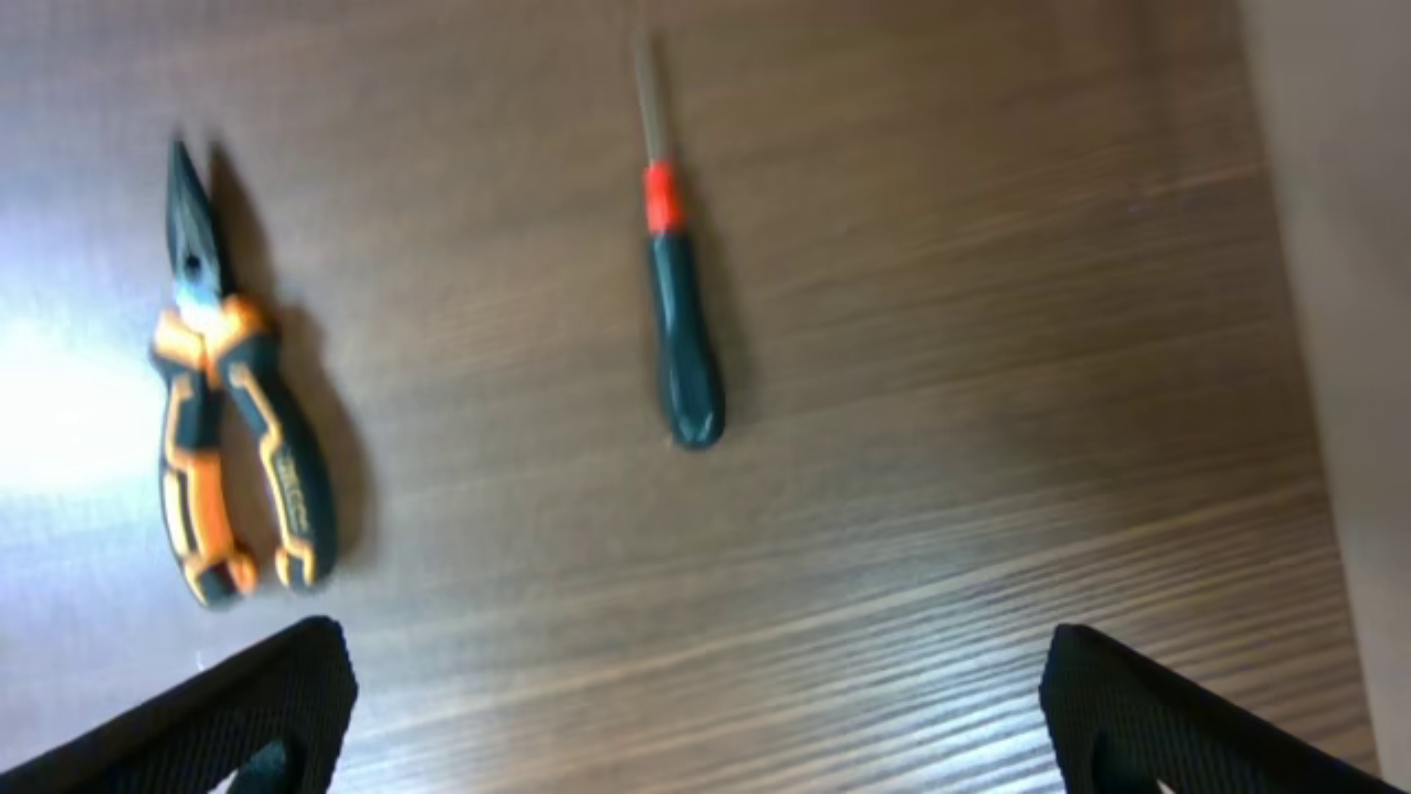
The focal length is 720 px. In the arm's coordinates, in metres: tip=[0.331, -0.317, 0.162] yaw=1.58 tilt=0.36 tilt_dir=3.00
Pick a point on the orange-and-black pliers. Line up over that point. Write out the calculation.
Orange-and-black pliers: pixel (292, 468)
Where the gripper would land: (674, 455)
Error right in the image ~ -0.133 m
Error up in the image ~ -0.003 m
Image right, in the arm's axes = (cos(yaw), sin(yaw)) = (cos(1.58), sin(1.58)) = (-0.009, 1.000)
Image up, in the arm's axes = (-sin(yaw), cos(yaw)) = (-1.000, -0.009)
Move = error right * image right + error up * image up = -0.133 * (-0.009, 1.000) + (-0.003) * (-1.000, -0.009) = (0.004, -0.133) m
Goal = tip + move = (0.331, -0.317) + (0.004, -0.133) = (0.335, -0.450) m
Length of the move = sqrt(0.004**2 + (-0.133)**2) = 0.133 m
Lined up before moving (within 0.02 m)? 0.133 >= 0.02, so no
